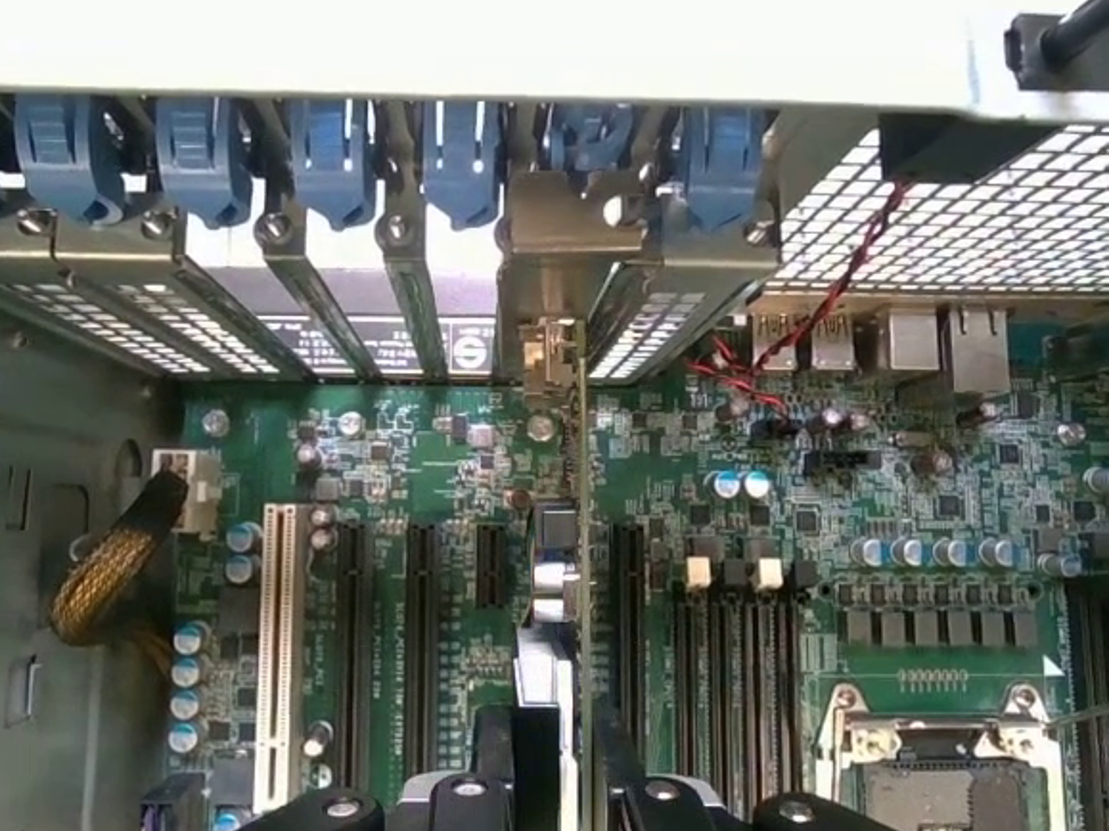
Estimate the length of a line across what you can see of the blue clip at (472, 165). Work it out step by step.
Real size ≈ 1.2 cm
Edge pixels: (424, 164), (501, 166)
Size in the image = √((501 - 424)² + (166 - 164)²) = 77 px
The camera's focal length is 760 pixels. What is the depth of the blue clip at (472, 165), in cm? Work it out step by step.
Depth = focal length · real size / size in the image = 760 · 1.2 / 77 = 11.8 cm
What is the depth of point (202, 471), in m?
0.22
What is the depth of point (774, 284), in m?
0.20
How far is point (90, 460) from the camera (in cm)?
19.3
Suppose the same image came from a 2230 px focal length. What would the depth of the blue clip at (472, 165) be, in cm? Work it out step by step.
Depth = focal length · real size / size in the image = 2230 · 1.2 / 77 = 34.8 cm
